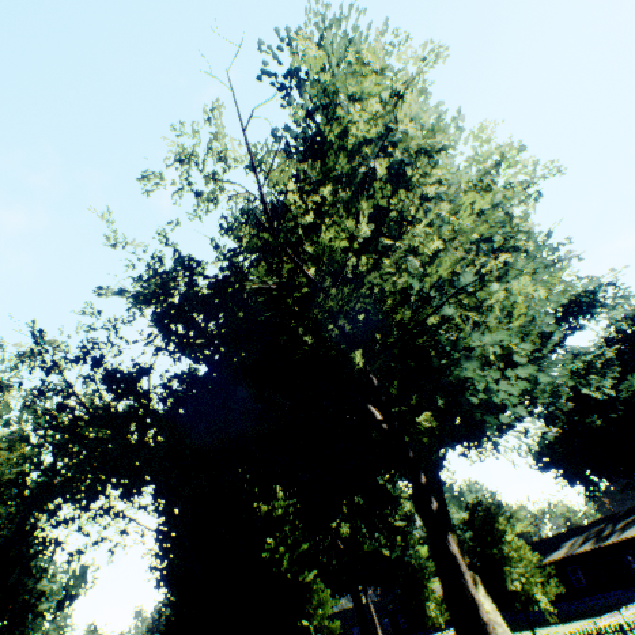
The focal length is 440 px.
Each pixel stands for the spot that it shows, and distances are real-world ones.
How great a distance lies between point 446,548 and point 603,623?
14.0 metres

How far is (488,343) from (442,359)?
8.01 feet

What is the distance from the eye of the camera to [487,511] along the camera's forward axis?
24.2 m

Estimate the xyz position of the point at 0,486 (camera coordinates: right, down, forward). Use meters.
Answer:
(-23.04, 12.31, 29.40)

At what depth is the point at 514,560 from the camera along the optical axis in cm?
2037

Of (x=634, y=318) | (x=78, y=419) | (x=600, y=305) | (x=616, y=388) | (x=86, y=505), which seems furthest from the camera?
(x=634, y=318)

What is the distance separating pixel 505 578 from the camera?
20.8m

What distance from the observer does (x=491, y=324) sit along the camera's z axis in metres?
15.6

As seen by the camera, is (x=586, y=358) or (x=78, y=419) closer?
(x=78, y=419)

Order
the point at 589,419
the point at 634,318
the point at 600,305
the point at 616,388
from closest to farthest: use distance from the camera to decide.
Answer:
1. the point at 600,305
2. the point at 589,419
3. the point at 616,388
4. the point at 634,318

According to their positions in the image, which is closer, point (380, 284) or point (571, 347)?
point (380, 284)

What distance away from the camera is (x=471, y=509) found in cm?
2476

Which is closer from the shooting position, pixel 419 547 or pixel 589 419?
pixel 589 419

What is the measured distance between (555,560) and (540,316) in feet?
74.1

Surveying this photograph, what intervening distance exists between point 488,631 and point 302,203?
1361 cm

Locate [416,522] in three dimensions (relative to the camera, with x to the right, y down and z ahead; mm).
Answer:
(13799, 28842, 58715)

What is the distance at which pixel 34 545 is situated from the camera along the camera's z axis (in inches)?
1341

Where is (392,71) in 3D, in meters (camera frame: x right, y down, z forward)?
(4.19, -13.85, 26.76)

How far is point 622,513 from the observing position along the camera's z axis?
39423 mm

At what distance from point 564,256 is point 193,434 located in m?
33.3

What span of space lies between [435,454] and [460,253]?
7.73m

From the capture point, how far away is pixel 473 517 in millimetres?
23683

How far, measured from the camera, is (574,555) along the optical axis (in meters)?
37.9
